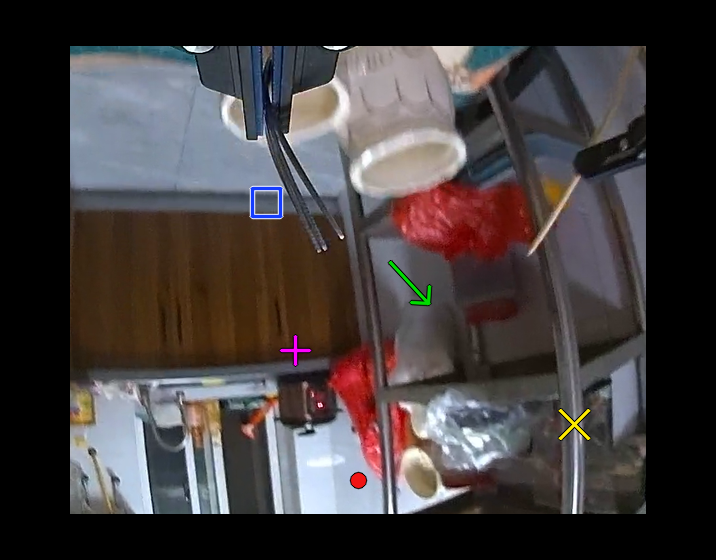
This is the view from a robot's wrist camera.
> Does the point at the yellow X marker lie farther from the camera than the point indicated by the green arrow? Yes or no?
No.
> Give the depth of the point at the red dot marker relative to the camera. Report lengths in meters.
Somewhere near 1.89 meters.
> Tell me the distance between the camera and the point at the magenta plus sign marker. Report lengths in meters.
Roughly 1.70 meters.
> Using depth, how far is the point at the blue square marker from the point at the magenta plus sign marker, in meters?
Looks like 0.66 meters.
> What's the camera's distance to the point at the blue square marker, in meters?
It's about 1.80 meters away.
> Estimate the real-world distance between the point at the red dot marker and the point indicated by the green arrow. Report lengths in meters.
1.10 meters or so.
